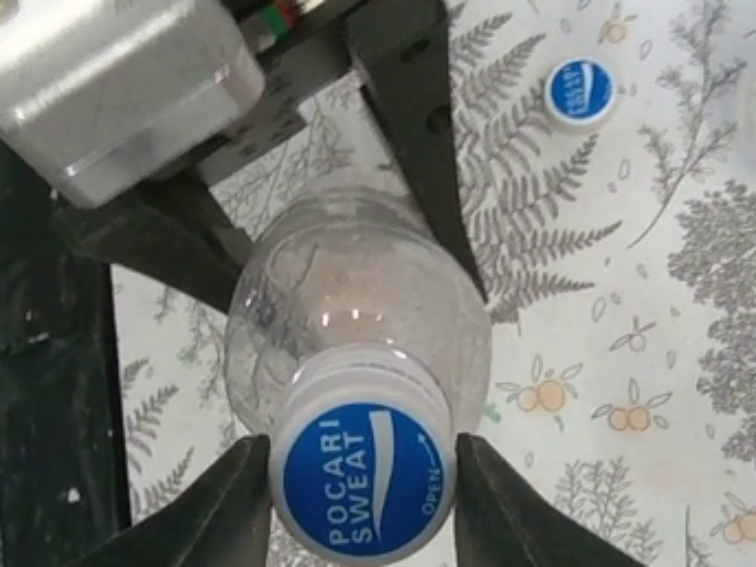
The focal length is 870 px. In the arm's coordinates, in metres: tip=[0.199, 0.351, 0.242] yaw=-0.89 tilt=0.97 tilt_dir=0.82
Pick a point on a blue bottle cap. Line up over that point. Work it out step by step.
Blue bottle cap: at (581, 91)
Where the gripper would land: (361, 454)
Error right in the image ~ 0.046 m
Error up in the image ~ 0.138 m
Image right, in the arm's axes = (cos(yaw), sin(yaw)) = (cos(-0.89), sin(-0.89)) = (0.629, -0.777)
Image up, in the arm's axes = (-sin(yaw), cos(yaw)) = (0.777, 0.629)
Move = error right * image right + error up * image up = 0.046 * (0.629, -0.777) + 0.138 * (0.777, 0.629) = (0.136, 0.051) m
New position = tip + move = (0.199, 0.351) + (0.136, 0.051) = (0.335, 0.402) m
Length of the move = sqrt(0.136**2 + 0.051**2) = 0.145 m
Lined up before moving (within 0.02 m)? 0.145 >= 0.02, so no
